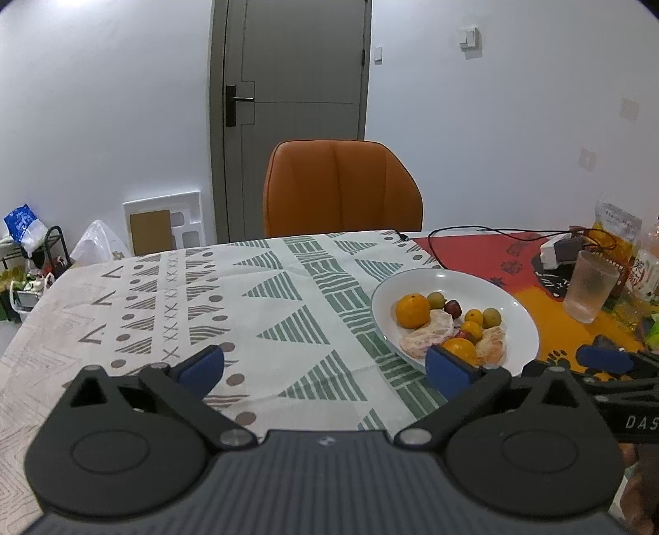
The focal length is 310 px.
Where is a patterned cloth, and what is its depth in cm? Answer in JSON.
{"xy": [284, 305], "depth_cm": 38.6}
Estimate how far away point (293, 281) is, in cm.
43.6
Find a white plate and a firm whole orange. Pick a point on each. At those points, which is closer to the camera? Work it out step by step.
White plate: at (470, 290), depth: about 39.0 cm
Firm whole orange: at (412, 307), depth: about 34.0 cm
Depths: 34.0 < 39.0
Closer to the camera: firm whole orange
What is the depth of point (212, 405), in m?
0.251
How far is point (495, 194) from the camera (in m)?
0.918
